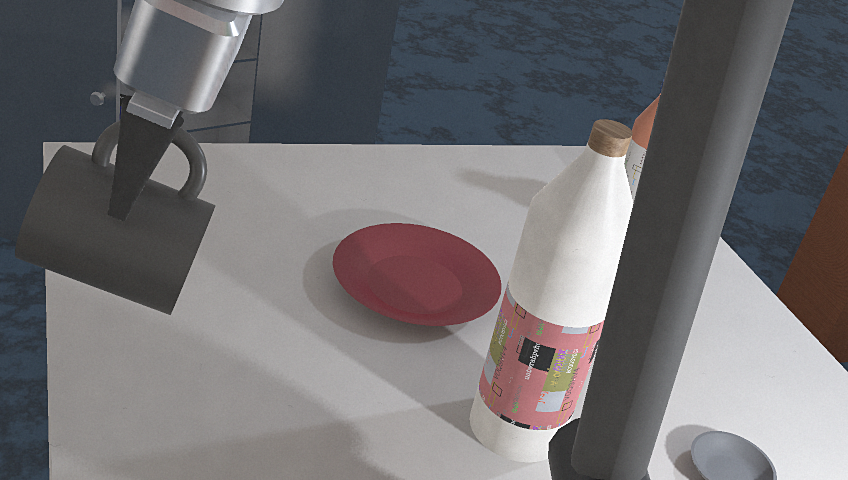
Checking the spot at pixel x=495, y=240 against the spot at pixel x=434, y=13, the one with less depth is the spot at pixel x=495, y=240.
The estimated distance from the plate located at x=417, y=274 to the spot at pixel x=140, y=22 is 649mm.
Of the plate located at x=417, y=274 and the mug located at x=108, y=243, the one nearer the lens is the mug.
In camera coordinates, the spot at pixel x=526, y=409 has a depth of 831mm.
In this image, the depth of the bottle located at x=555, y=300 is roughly 769mm.
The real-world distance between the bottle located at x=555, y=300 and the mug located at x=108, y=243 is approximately 367mm.
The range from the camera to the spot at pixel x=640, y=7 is 4475mm.
